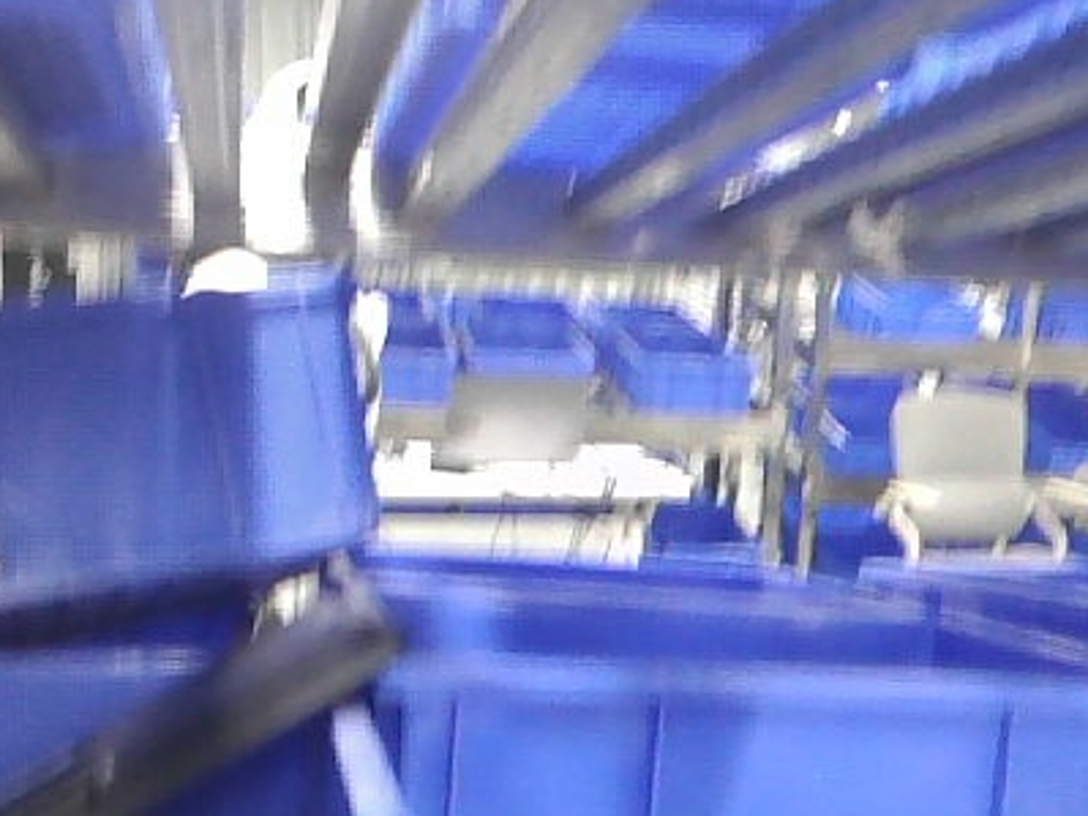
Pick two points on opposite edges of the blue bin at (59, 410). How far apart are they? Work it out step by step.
Physical span: about 17.3 cm
Endpoints: (49, 306), (78, 599)
Span in pixels = sqrt((78 - 49)^2 + (599 - 306)^2) = 294 px
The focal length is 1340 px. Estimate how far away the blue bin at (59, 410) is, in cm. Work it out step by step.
Depth = focal length * physical span / span in pixels = 1340 * 17.3 / 294 = 78.9 cm
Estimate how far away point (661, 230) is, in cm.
120.1
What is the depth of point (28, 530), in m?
0.780
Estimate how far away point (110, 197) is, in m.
1.058
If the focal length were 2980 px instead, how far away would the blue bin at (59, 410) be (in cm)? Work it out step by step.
Depth = focal length * physical span / span in pixels = 2980 * 17.3 / 294 = 175.4 cm
